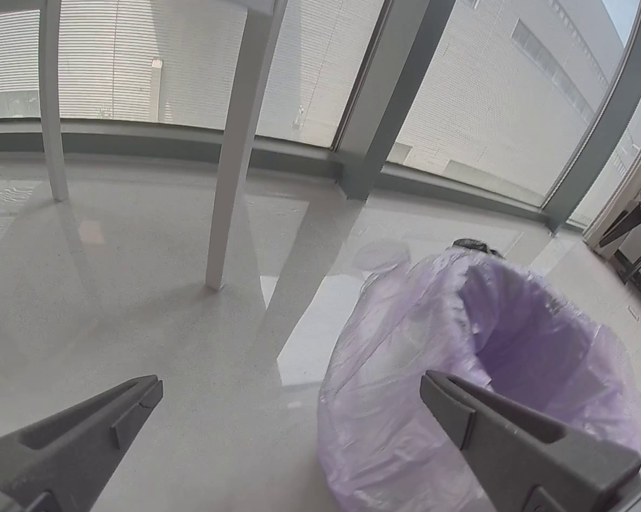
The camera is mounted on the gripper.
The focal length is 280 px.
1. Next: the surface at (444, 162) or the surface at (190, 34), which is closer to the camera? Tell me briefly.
Looks like the surface at (190, 34).
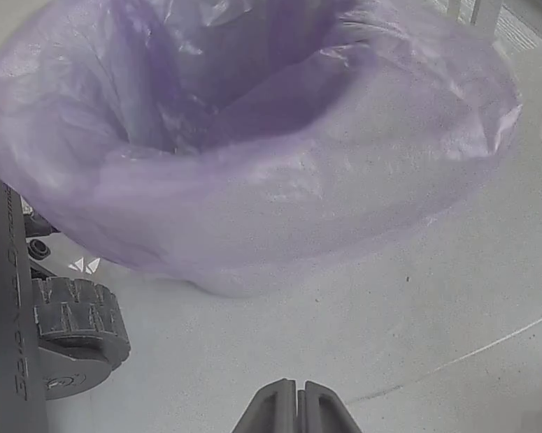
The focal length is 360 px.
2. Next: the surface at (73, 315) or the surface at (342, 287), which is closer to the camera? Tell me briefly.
Looks like the surface at (73, 315).
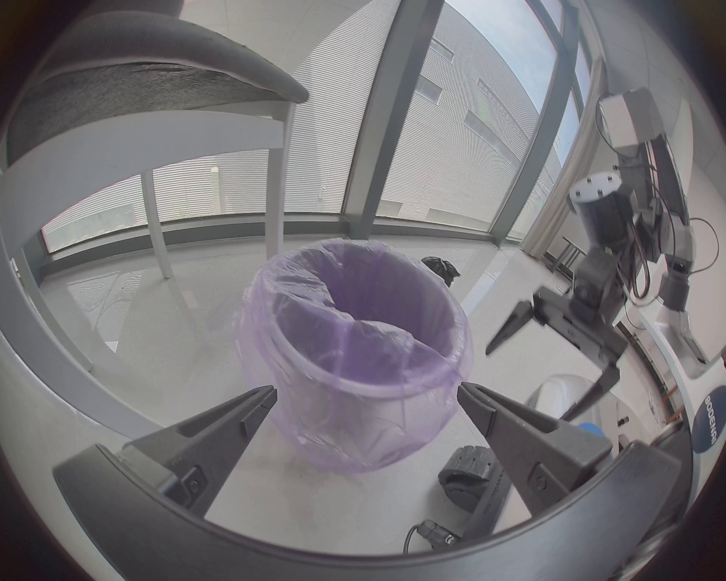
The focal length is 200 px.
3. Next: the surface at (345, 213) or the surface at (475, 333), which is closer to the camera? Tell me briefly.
Looks like the surface at (475, 333).
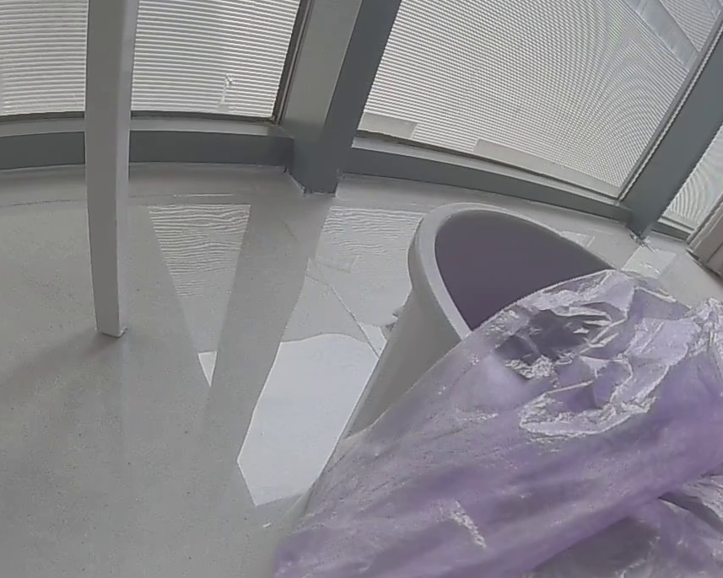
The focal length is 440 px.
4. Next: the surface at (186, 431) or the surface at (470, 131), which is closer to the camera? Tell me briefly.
Looks like the surface at (186, 431).
